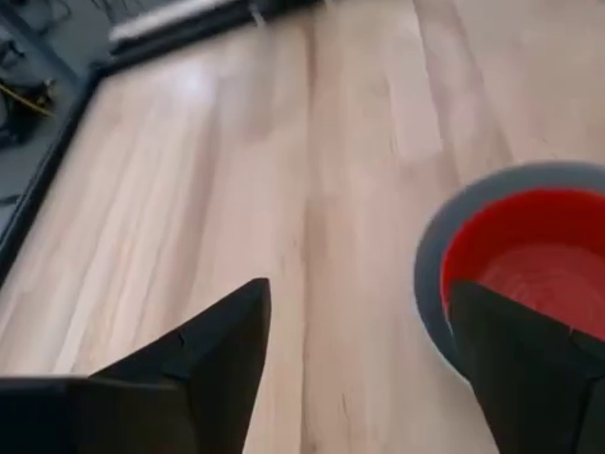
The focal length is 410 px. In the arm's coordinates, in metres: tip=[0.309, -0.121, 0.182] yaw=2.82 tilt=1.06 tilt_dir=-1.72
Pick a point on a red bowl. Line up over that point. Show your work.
Red bowl: pixel (576, 276)
Where the gripper would land: (435, 446)
Offset right in the picture ≈ 0.097 m
Offset up in the picture ≈ 0.075 m
Picture right, in the arm's axes = (cos(yaw), sin(yaw)) = (cos(2.82), sin(2.82)) = (-0.949, 0.316)
Picture up, in the arm's axes = (-sin(yaw), cos(yaw)) = (-0.316, -0.949)
Move = offset right · picture right + offset up · picture up = 0.097 · (-0.949, 0.316) + 0.075 · (-0.316, -0.949) = (-0.116, -0.041) m
Target = tip + move = (0.309, -0.121) + (-0.116, -0.041) = (0.193, -0.162) m
Length of the move = √((-0.116)² + (-0.041)²) = 0.123 m
Lined up to begin with (within 0.02 m)? 0.123 ≥ 0.02, so no
